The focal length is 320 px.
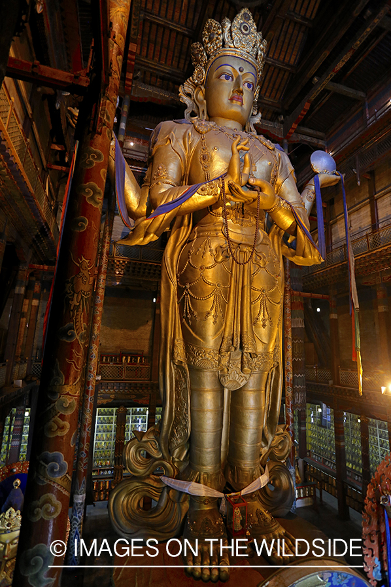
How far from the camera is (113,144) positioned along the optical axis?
2.77m

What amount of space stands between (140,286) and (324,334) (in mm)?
6963

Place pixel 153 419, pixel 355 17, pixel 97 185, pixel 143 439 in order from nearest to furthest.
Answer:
pixel 97 185 < pixel 143 439 < pixel 355 17 < pixel 153 419

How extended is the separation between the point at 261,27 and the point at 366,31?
168 cm

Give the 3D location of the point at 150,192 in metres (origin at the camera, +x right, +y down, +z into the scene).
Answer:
(-0.42, -0.94, 2.99)

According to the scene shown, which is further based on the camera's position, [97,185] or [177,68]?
[177,68]

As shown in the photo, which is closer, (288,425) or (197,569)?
(197,569)

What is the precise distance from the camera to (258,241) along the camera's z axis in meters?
3.19

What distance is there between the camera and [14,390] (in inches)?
289

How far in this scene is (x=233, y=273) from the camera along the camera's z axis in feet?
10.0

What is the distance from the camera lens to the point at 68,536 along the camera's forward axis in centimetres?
396

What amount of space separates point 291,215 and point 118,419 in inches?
355

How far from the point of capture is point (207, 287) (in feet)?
9.75

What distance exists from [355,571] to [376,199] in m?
10.4

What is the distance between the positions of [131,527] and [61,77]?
3461mm

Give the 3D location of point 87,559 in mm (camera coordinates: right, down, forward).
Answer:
(-1284, 3178, 3809)

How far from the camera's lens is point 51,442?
158 cm

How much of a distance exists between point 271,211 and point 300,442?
19.5 ft

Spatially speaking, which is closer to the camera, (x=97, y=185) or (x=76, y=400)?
(x=76, y=400)

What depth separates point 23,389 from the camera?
8151 mm

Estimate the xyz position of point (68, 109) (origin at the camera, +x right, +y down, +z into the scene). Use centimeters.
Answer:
(-117, -170, 295)

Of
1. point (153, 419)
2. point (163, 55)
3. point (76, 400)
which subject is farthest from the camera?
point (153, 419)

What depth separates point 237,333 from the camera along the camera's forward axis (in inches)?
116
